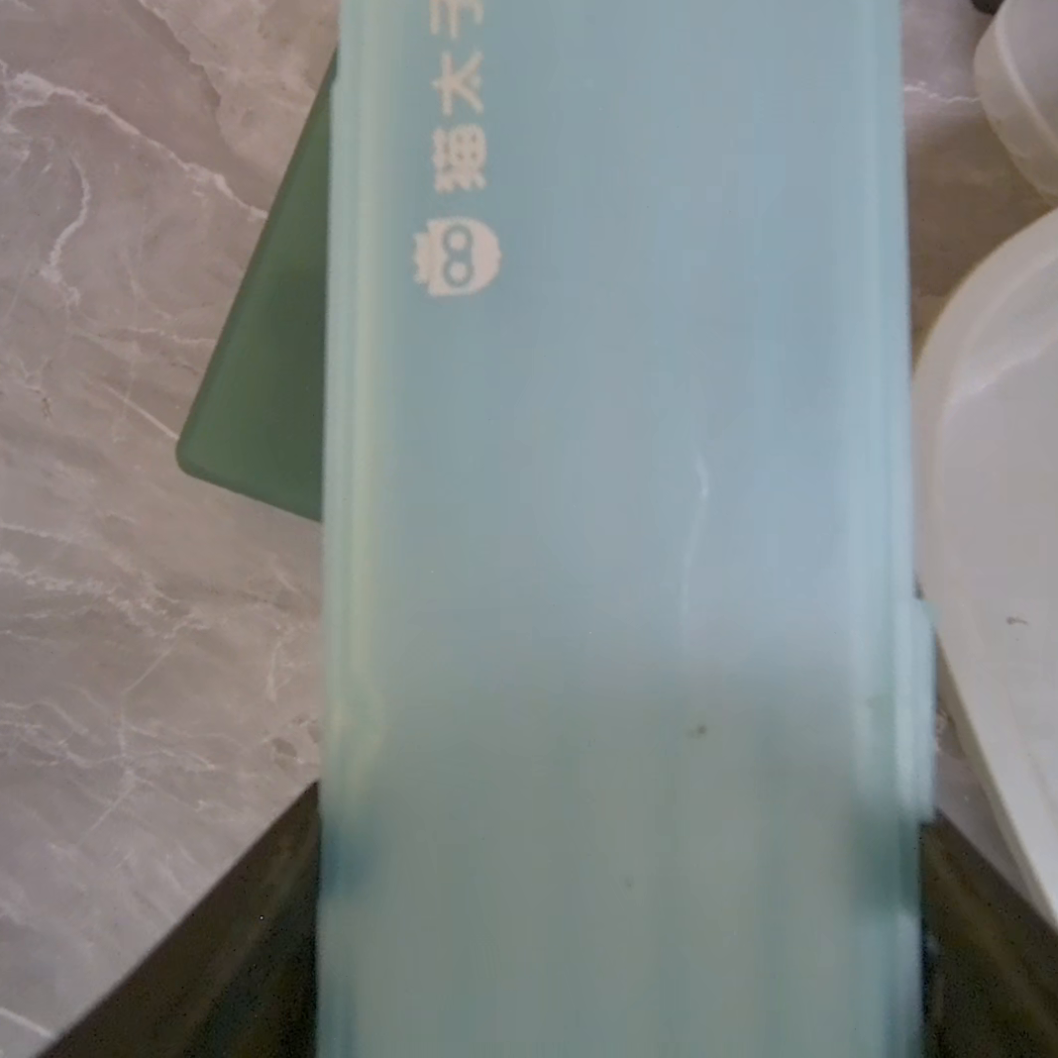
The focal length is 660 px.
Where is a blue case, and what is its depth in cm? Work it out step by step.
Position in the image: (631, 639)
Endpoints: (326, 463), (910, 463)
Size in pixels = 910 - 326 = 584 px
Actual size ≈ 6.9 cm
Distance from the camera = focal length · actual size / size in pixels = 660 · 6.9 / 584 = 7.8 cm
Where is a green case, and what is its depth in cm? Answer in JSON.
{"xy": [255, 420], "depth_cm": 17.9}
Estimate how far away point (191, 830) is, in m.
0.190
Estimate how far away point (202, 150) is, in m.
0.224
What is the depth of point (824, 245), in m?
0.079
